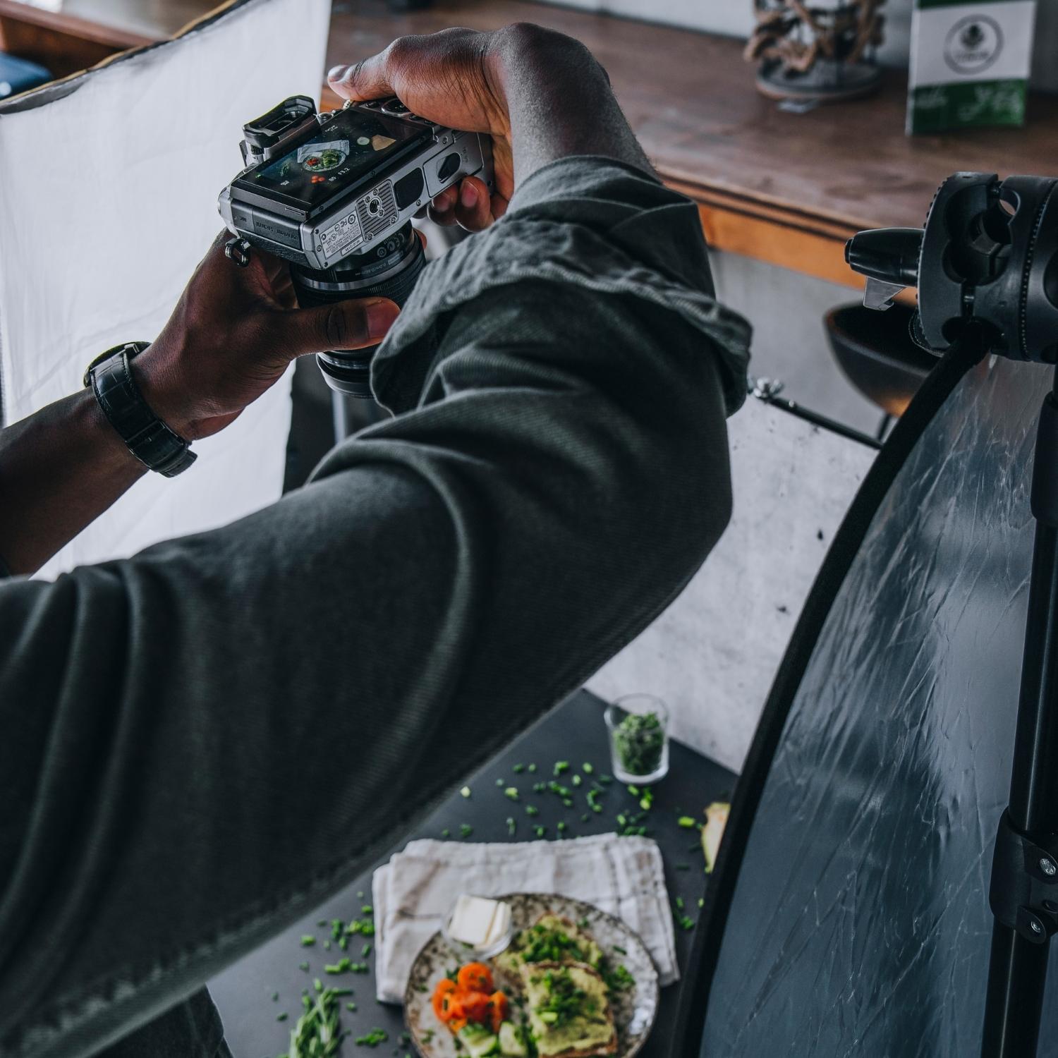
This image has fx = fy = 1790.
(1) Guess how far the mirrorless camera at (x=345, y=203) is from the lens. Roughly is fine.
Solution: Depth: 85 cm.
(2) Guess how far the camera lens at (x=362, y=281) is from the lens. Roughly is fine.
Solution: Depth: 87 cm.
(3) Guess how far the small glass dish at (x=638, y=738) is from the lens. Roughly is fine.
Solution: Depth: 141 cm.
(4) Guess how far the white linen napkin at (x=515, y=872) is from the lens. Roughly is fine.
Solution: Depth: 136 cm.
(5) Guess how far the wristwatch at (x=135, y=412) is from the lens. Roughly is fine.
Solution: Depth: 97 cm.
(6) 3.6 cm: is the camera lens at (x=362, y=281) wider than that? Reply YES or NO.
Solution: YES
